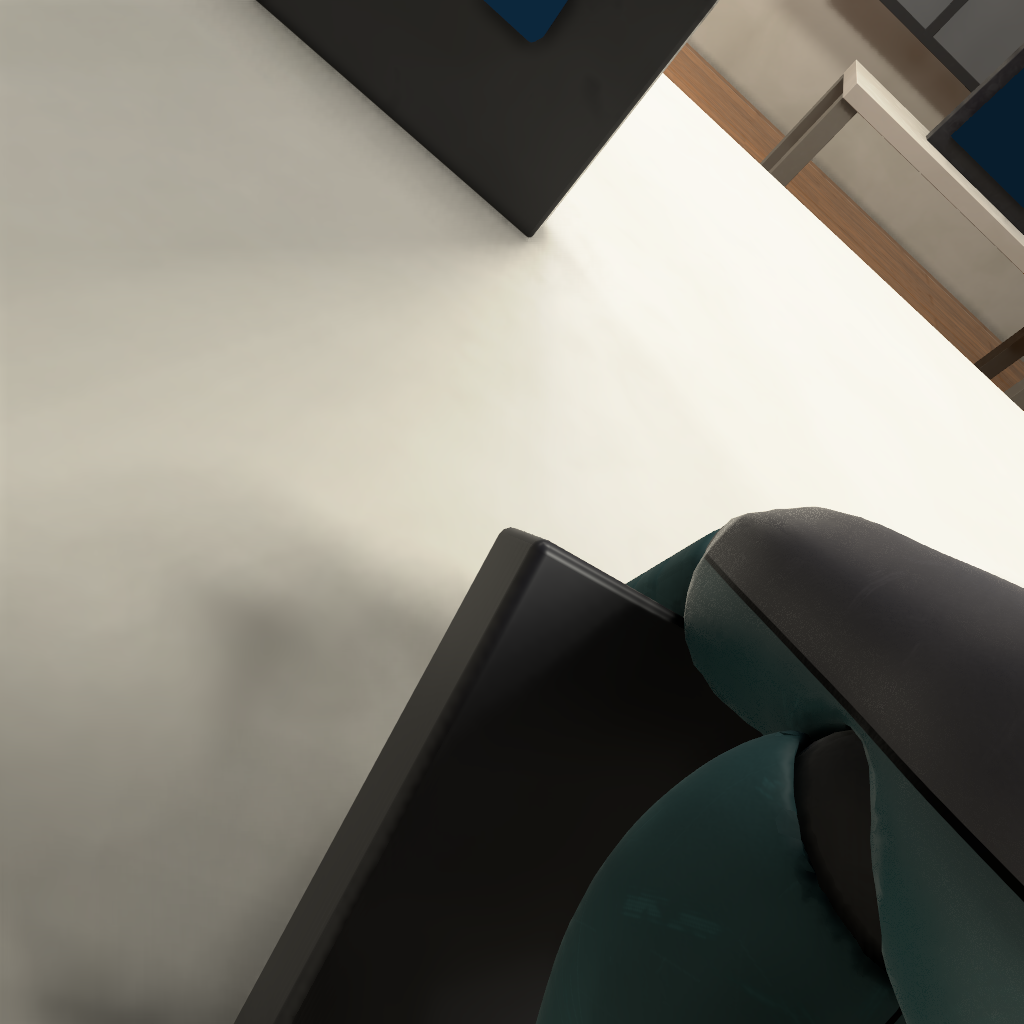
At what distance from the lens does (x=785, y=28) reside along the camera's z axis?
4.18m

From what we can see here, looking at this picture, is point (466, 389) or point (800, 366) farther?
point (800, 366)

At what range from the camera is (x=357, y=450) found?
229mm

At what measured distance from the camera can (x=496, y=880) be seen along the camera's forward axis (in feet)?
0.39

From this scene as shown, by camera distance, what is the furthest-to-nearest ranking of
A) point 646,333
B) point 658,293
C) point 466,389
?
point 658,293, point 646,333, point 466,389

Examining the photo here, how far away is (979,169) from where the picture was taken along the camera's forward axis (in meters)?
2.60

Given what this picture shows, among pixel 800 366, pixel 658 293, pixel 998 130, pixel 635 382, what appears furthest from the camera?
pixel 998 130

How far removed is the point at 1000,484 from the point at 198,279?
500mm

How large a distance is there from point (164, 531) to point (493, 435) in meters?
0.11

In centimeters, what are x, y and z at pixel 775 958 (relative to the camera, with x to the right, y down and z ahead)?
(2.2, 3.7, 7.3)

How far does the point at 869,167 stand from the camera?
14.458 ft

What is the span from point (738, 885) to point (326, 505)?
0.15m

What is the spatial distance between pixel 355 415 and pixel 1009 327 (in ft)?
17.12

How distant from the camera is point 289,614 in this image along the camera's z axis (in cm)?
18.8

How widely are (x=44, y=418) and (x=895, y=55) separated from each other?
484.4 cm

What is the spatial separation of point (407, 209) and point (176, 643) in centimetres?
19.8

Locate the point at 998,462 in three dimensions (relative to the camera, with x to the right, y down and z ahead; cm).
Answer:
(31.6, -3.2, 57.3)

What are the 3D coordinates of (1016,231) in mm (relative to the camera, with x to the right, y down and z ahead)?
(1492, -830, 2610)

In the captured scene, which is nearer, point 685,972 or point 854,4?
point 685,972

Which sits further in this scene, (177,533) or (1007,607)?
(177,533)

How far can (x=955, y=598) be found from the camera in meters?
0.08

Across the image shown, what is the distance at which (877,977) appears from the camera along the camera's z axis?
0.07 meters

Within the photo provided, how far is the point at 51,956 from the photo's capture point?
5.11 inches
